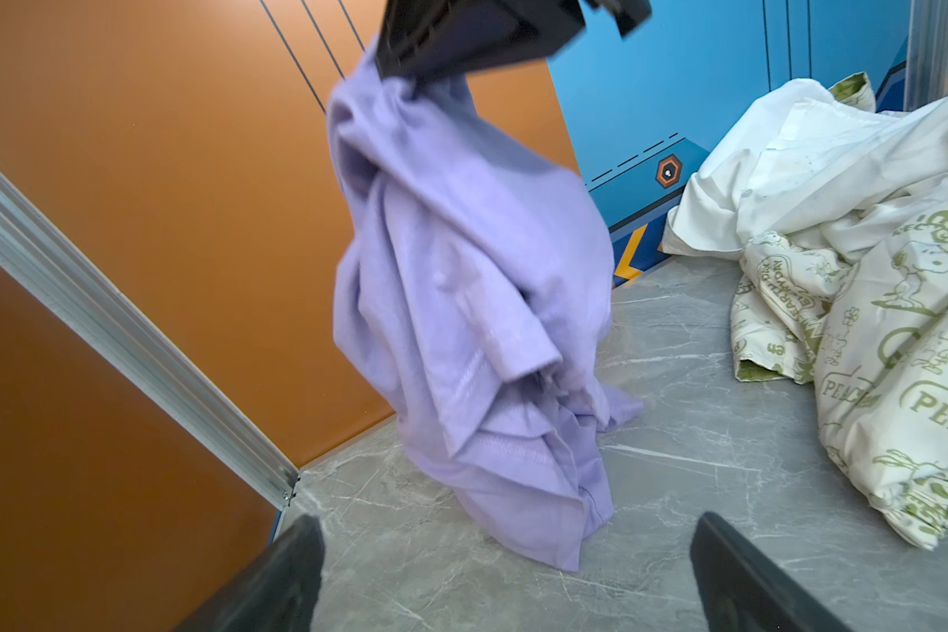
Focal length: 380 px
Is the gripper pointing at the cloth seen at (521,243) tightly enough, meaning within 2 cm?
=> nope
In gripper-forward terms, how far away is the cloth seen at (521,243) from the tips? I need it in cm. Reply in plain English.
=> Looks like 11.2 cm.
